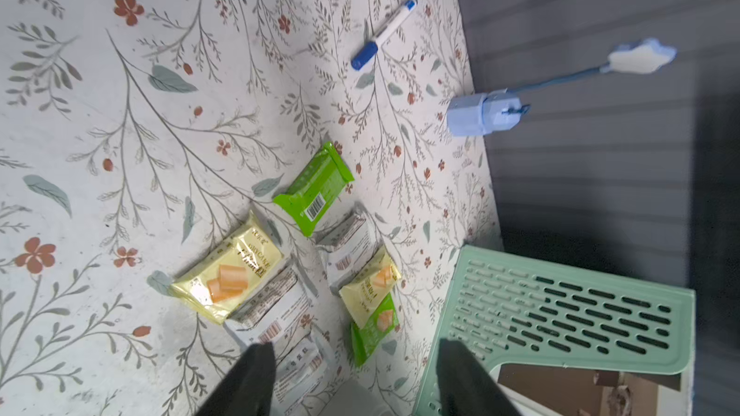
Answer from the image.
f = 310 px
Q1. Sweeping your eyes left to right across the picture, which one do you see second, the pale yellow packet @ x=363, y=293 or the small yellow packet @ x=220, y=281?
A) the small yellow packet
B) the pale yellow packet
A1. B) the pale yellow packet

Q2. To reach the small yellow packet @ x=220, y=281 from the image centre, should the gripper move away from or towards the image's left edge?
A) towards
B) away from
A2. A) towards

